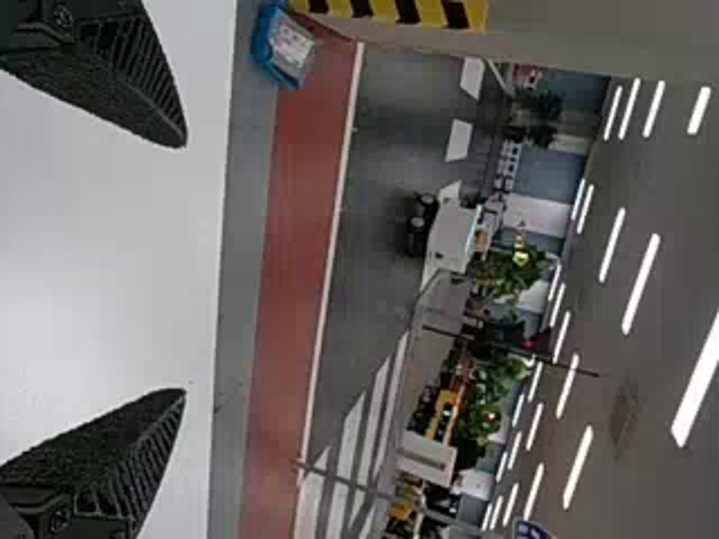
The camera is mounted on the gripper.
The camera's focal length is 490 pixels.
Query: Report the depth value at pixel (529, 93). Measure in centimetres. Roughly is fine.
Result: 1348 centimetres
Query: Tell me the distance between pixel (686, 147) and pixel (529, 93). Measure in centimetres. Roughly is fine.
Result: 887 centimetres
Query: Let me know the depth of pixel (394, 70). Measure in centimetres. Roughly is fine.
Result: 355 centimetres
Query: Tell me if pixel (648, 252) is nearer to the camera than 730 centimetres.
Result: Yes
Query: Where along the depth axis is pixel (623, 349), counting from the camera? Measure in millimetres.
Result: 5999 millimetres
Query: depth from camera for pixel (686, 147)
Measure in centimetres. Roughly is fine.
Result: 542 centimetres
